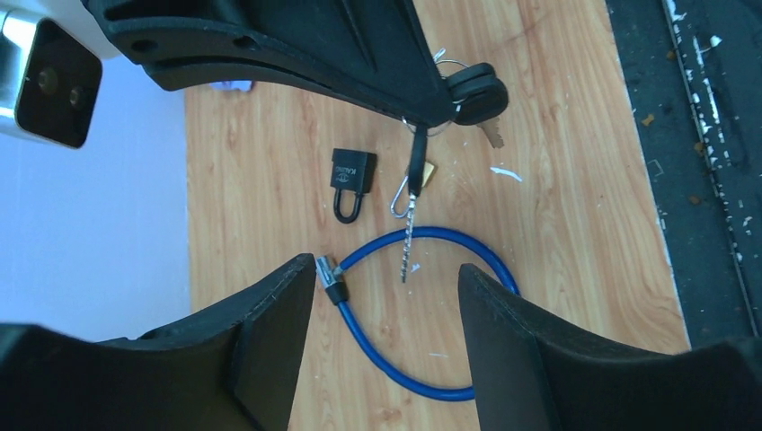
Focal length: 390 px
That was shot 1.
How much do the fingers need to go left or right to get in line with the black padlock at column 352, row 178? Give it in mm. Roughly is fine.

45 millimeters to the left

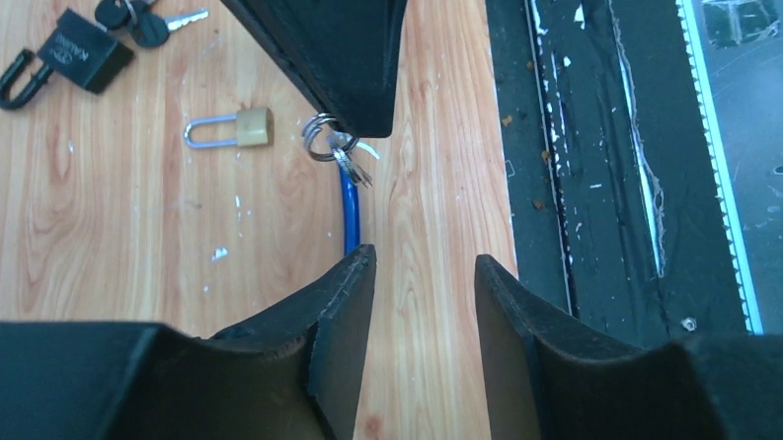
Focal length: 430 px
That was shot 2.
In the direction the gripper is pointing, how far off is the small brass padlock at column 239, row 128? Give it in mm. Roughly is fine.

177 millimeters

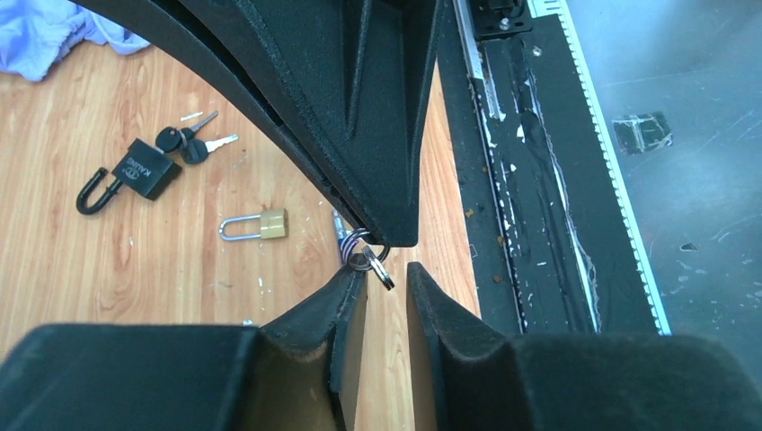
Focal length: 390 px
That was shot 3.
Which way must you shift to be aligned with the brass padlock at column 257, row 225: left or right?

left

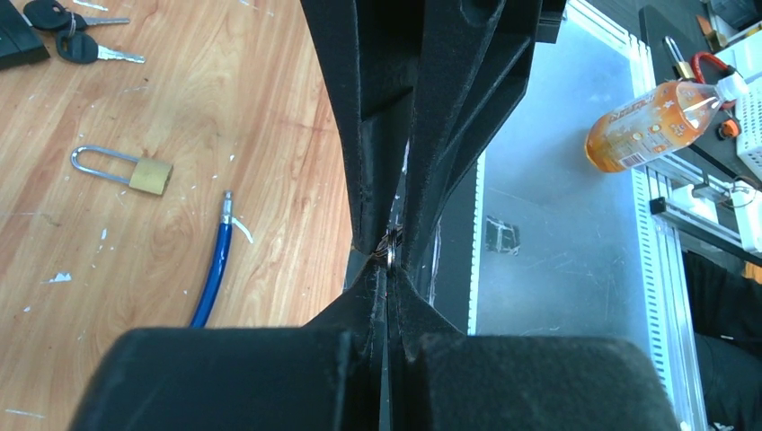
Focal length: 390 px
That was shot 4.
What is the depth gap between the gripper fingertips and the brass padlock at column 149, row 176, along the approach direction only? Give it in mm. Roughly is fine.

154 millimeters

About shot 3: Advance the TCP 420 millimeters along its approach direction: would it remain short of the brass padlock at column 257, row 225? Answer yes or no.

no

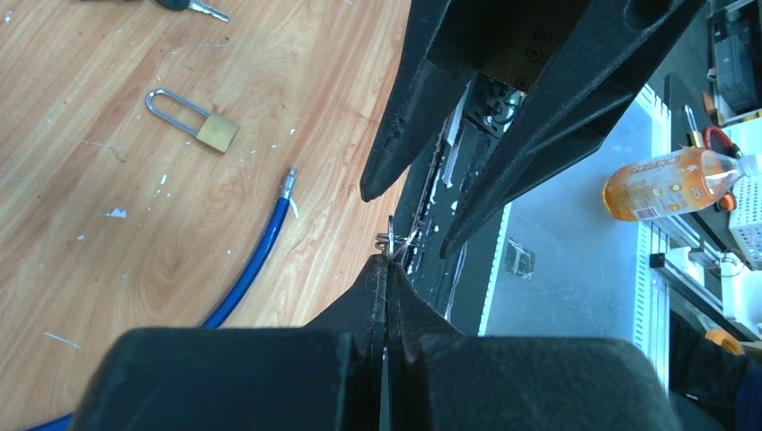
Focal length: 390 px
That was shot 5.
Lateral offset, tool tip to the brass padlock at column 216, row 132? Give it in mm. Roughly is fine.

151 millimeters to the left

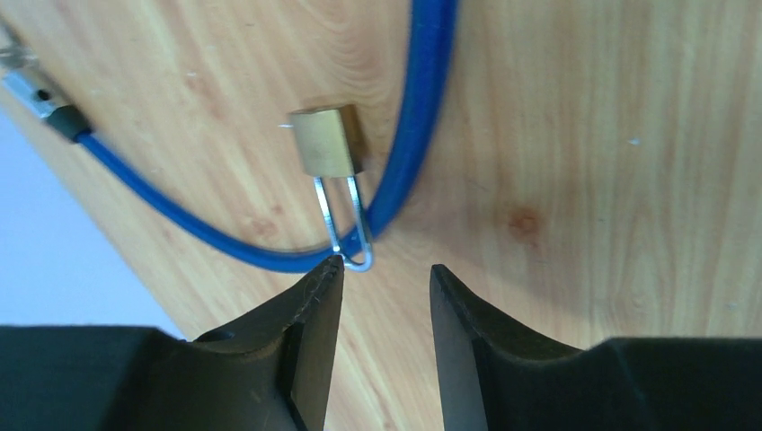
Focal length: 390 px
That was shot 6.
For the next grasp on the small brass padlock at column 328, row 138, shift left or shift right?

left

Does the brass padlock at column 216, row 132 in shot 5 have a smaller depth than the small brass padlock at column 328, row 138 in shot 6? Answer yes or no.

no

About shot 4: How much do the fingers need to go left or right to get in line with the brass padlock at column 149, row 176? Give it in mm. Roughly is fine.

206 millimeters to the left

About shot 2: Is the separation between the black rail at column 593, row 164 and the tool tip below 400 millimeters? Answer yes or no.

yes

